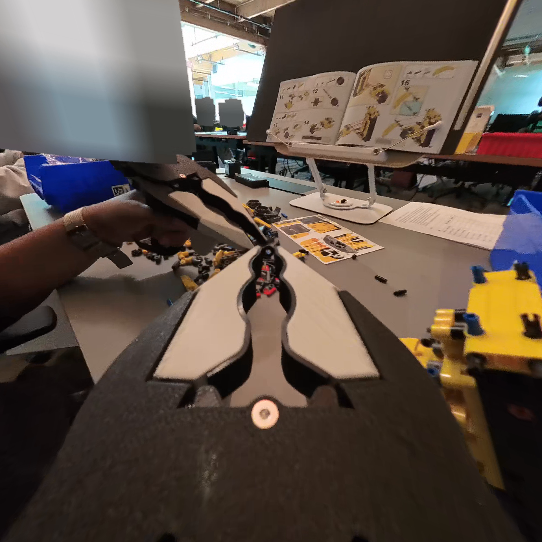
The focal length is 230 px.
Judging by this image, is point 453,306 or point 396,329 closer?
point 396,329

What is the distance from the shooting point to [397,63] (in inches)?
14.61

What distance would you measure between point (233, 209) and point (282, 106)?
16.30 inches

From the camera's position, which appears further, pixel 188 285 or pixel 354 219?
pixel 354 219

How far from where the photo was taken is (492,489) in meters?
0.119

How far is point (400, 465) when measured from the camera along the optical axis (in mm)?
45

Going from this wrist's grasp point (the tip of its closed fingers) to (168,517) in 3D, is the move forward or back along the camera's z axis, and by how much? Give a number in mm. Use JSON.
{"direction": "back", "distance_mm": 114}

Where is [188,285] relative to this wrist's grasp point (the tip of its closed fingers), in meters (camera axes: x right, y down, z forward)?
(-0.105, 0.033, 0.136)

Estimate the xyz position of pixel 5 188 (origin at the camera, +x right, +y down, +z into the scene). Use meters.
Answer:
(-0.817, -0.255, 0.700)

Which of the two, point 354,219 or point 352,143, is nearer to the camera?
point 352,143

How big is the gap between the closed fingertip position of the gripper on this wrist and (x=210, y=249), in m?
0.122

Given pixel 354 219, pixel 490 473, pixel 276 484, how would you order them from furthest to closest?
pixel 354 219, pixel 490 473, pixel 276 484

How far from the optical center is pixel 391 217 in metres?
0.520

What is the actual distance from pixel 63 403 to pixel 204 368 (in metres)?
0.276

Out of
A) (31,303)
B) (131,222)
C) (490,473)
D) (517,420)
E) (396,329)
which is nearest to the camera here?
(517,420)

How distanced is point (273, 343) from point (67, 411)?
0.693ft

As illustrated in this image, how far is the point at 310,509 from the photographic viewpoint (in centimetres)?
3.9

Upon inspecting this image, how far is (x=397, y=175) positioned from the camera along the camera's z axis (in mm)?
3655

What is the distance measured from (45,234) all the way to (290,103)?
1.682ft

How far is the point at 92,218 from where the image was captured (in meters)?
0.262

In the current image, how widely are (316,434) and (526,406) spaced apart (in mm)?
105

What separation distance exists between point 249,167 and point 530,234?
322.4 cm

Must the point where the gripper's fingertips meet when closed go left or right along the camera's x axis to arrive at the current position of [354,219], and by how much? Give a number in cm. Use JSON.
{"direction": "right", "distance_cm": 18.2}

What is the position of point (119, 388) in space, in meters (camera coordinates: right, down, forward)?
(-0.041, 0.032, 0.061)

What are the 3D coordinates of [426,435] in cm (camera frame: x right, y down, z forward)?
(3.6, 3.8, 5.2)

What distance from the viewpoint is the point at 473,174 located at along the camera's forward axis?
1404 mm

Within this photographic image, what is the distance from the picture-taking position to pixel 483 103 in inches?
177.41
